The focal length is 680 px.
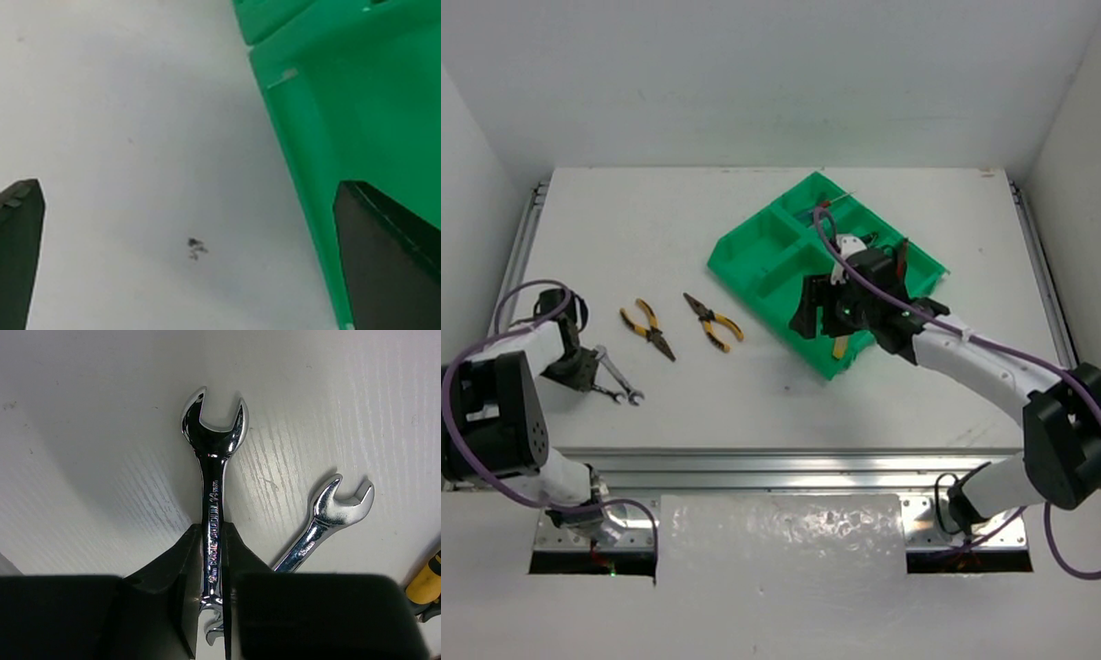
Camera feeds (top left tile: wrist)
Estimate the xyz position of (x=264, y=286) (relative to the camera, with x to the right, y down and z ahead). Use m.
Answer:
(0.018, 0.050, 0.289)

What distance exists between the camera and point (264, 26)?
22.2cm

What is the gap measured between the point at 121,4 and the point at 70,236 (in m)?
0.11

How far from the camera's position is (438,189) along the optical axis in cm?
25.6

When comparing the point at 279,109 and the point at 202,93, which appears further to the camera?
the point at 202,93

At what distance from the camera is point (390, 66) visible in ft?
0.84

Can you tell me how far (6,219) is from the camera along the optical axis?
12.1 cm

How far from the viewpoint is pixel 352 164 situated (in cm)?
23.4

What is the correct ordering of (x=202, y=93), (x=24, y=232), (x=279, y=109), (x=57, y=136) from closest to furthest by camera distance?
(x=24, y=232) < (x=279, y=109) < (x=202, y=93) < (x=57, y=136)

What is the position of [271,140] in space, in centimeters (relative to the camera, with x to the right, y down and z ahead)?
(2.1, -1.1, 28.0)

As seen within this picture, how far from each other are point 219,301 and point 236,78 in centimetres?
9.6

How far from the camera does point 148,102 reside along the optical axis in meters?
0.30

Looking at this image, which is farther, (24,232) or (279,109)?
(279,109)

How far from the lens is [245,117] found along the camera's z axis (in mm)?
283

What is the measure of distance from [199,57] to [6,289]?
0.592ft

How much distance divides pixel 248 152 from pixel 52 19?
0.11m

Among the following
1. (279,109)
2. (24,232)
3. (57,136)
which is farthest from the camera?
(57,136)

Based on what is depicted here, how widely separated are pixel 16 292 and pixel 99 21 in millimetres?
195

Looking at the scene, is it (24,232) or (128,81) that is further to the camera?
(128,81)

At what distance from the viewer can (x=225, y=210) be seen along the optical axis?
0.29 metres

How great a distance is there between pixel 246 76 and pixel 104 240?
10.2cm

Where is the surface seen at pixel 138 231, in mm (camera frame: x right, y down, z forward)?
(-37, 29, 307)

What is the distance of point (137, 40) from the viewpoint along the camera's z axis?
0.30 metres
